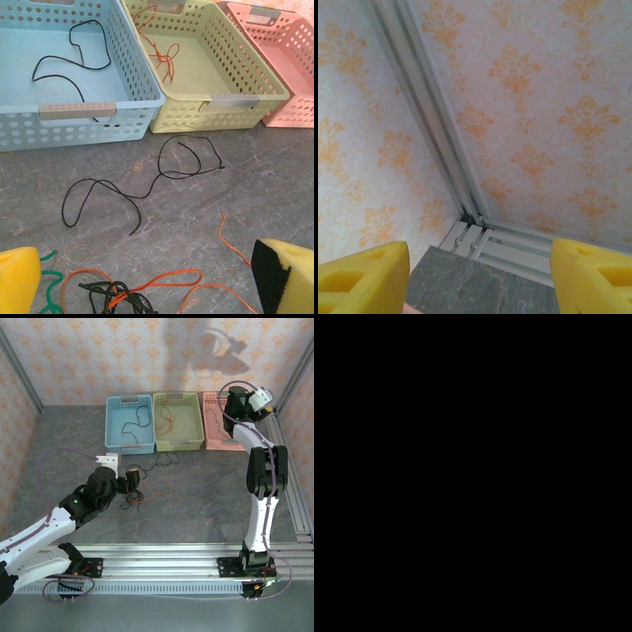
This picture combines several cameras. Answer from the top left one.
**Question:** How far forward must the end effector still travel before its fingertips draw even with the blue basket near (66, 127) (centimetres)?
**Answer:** 21.1

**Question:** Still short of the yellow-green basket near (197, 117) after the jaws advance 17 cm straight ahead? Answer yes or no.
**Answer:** Yes

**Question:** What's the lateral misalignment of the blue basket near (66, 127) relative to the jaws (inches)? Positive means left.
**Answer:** 3.6

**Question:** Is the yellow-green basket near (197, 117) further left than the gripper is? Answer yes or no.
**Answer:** No

